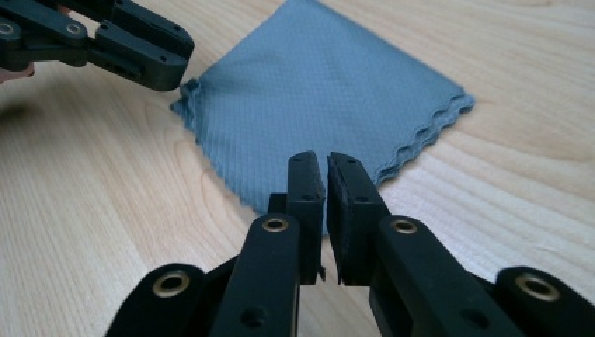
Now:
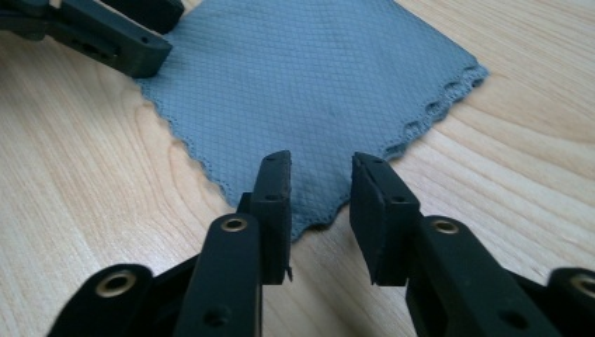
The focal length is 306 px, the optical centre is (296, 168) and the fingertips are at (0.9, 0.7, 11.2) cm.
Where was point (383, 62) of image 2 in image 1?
[379, 95]
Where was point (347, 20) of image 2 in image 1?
[348, 60]
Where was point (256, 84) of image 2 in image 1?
[273, 120]
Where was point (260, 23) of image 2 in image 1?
[276, 67]
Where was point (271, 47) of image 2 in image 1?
[286, 87]
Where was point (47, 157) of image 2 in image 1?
[108, 185]
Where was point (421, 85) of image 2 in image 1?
[413, 113]
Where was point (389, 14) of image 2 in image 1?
[384, 54]
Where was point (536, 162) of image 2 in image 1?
[520, 179]
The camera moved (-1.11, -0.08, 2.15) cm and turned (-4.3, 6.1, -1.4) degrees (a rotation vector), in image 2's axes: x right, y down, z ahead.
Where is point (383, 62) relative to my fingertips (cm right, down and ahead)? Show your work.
In image 1: (379, 95)
Lens distortion: small
Without the rotation = (379, 95) rotated by (4.3, -6.1, 1.4) degrees = (348, 74)
Shift in x = 348 - 383 = -35 px
Pixels from centre = 348 - 296 = 52 px
Depth = (focal length * move right - pixels from centre * move ahead) / shift = (306 * (-1.11) - 52 * 2.15) / (-35) = (-339.66 - 111.8) / (-35) = -451.46 / (-35) = 12.9 cm
Right of the camera = (x - centre x) * depth / focal length = (383 - 296) * 12.9 / 306 = 3.7 cm
Down from the camera = (y - centre y) * depth / focal length = (62 - 168) * 12.9 / 306 = -4.5 cm
From the fingertips = (right, down, depth) - fingertips = (3.7, -4.5, 12.9) - (0.9, 0.7, 11.2) = (2.8, -5.2, 1.7) cm
Between the fingers? no
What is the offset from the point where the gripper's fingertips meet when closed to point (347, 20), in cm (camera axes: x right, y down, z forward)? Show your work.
In image 1: (348, 60)
Lens distortion: small
Without the rotation = (348, 60) rotated by (4.3, -6.1, 1.4) degrees = (319, 36)
Shift in x = 319 - 347 = -28 px
Pixels from centre = 319 - 296 = 23 px
Depth = (focal length * move right - pixels from centre * move ahead) / shift = (306 * (-1.11) - 23 * 2.15) / (-28) = (-339.66 - 49.45) / (-28) = -389.11 / (-28) = 13.9 cm
Right of the camera = (x - centre x) * depth / focal length = (347 - 296) * 13.9 / 306 = 2.3 cm
Down from the camera = (y - centre y) * depth / focal length = (20 - 168) * 13.9 / 306 = -6.7 cm
From the fingertips = (right, down, depth) - fingertips = (2.3, -6.7, 13.9) - (0.9, 0.7, 11.2) = (1.4, -7.4, 2.7) cm
Between the fingers? no
